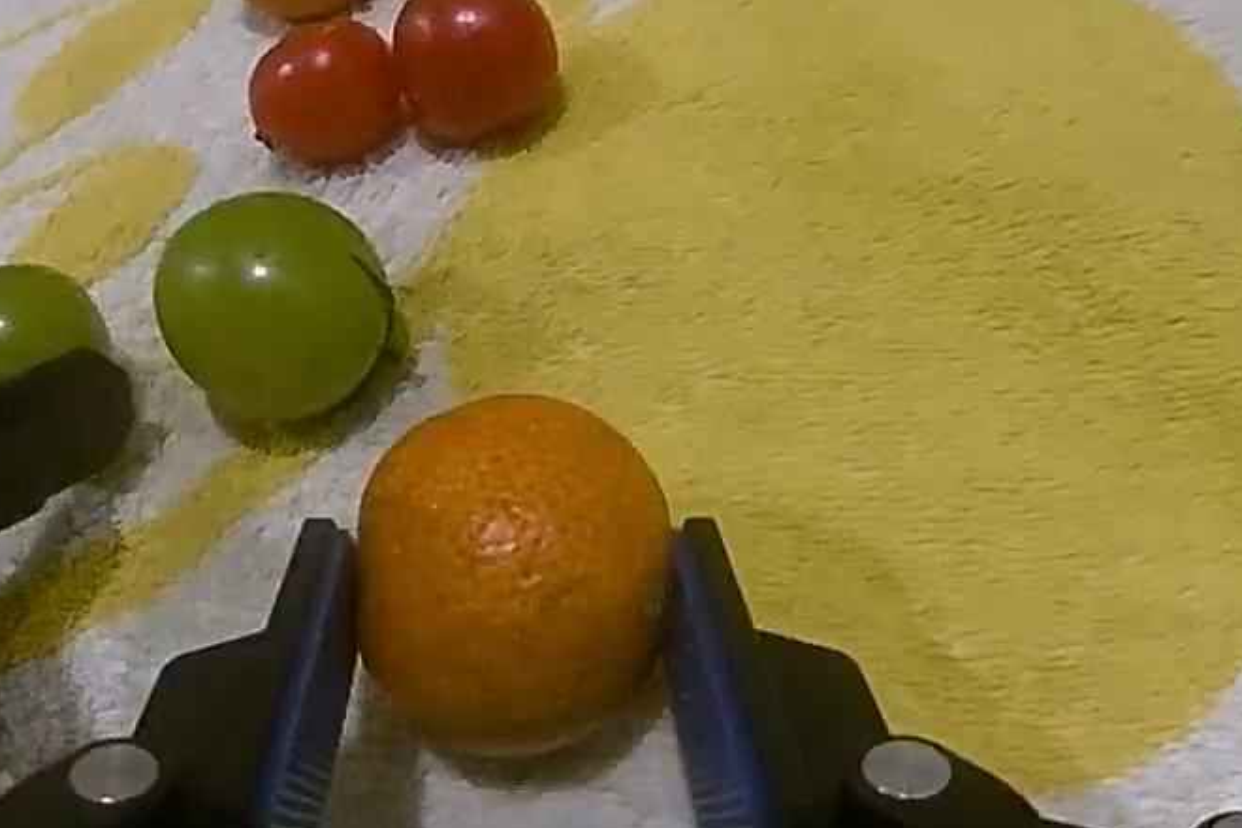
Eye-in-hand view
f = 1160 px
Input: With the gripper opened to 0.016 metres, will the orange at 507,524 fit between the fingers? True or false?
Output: False.
